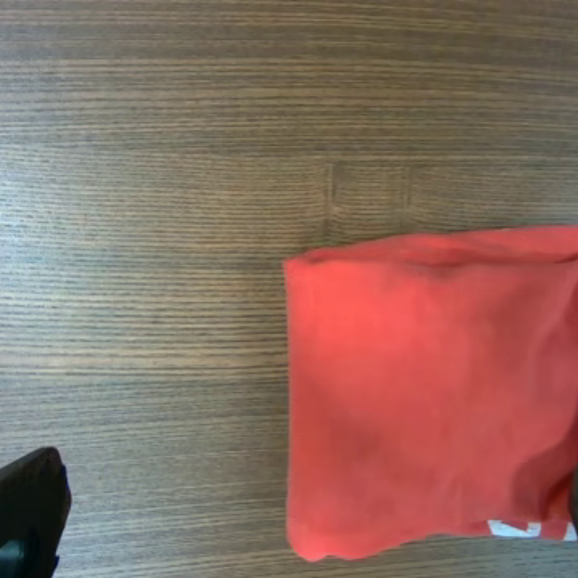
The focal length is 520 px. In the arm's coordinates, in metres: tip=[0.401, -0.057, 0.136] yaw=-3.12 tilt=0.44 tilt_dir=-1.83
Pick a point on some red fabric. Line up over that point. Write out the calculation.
Red fabric: at (492, 339)
Spot straight below the gripper: (278, 353)
Offset right in the picture: about 0.099 m
Offset up in the picture: about 0.007 m
Picture right, in the arm's axes = (cos(yaw), sin(yaw)) = (cos(-3.12), sin(-3.12)) = (-1.000, -0.022)
Picture up, in the arm's axes = (-sin(yaw), cos(yaw)) = (0.022, -1.000)
Move = offset right * picture right + offset up * picture up = 0.099 * (-1.000, -0.022) + 0.007 * (0.022, -1.000) = (-0.099, -0.009) m
Goal = tip + move = (0.401, -0.057) + (-0.099, -0.009) = (0.302, -0.066) m
Length of the move = sqrt((-0.099)^2 + (-0.009)^2) = 0.099 m
Lined up before moving (within 0.02 m)? 0.099 >= 0.02, so no
